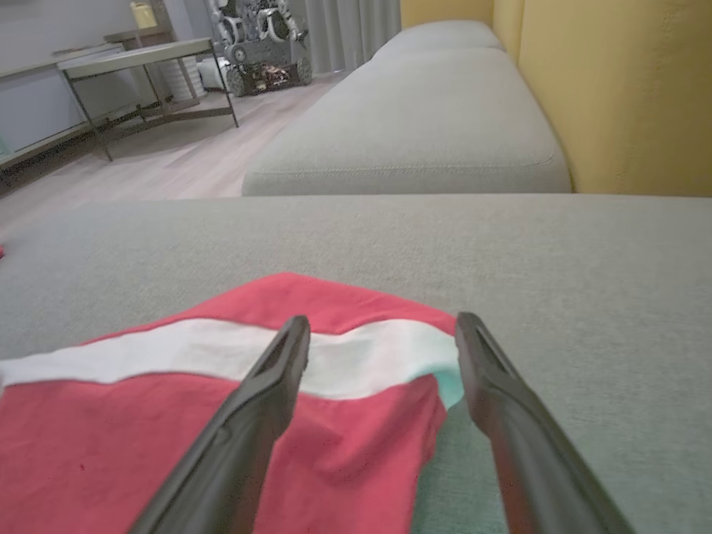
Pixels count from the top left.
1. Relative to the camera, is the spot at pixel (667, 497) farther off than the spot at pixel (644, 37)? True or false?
false
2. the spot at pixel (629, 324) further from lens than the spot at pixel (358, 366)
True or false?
true
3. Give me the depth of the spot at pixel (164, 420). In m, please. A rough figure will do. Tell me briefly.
Depth: 0.14 m.
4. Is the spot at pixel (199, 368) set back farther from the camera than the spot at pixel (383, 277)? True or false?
false
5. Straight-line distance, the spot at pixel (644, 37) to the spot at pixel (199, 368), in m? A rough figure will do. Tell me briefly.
Approximately 0.56 m.
